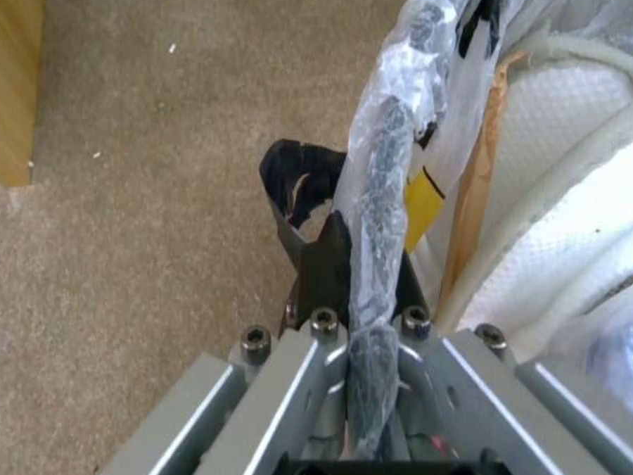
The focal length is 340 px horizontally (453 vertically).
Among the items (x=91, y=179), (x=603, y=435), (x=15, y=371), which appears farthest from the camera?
(x=91, y=179)

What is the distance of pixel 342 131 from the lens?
1.607 feet

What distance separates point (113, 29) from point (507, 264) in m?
0.555

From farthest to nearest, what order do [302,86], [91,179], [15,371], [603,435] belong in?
[302,86], [91,179], [15,371], [603,435]

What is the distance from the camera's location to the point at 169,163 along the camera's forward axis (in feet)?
1.427

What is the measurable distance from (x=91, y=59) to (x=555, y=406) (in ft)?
1.880

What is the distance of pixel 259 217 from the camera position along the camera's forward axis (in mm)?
433

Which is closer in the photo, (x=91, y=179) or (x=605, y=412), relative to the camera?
(x=605, y=412)

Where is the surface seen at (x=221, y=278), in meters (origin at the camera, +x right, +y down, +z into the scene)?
(-0.112, 0.036, 0.404)

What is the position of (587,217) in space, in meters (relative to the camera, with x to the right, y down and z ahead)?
(0.104, -0.006, 0.131)

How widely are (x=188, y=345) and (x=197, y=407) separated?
0.333 m

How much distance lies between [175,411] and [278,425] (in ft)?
0.072

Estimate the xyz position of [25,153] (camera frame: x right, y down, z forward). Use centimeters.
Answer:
(-34.3, -7.4, 39.9)

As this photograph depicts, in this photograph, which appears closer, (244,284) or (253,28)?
(244,284)

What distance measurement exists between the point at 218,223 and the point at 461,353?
375 mm

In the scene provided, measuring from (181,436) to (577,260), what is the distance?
15.3cm

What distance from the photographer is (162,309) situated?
38.3 centimetres

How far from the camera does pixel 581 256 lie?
0.453 feet

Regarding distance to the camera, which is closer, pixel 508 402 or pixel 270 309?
pixel 508 402

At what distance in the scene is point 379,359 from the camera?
0.304 ft

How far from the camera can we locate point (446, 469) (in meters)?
0.061

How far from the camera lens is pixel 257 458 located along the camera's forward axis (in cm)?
6.0

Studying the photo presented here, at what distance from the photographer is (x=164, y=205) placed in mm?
418
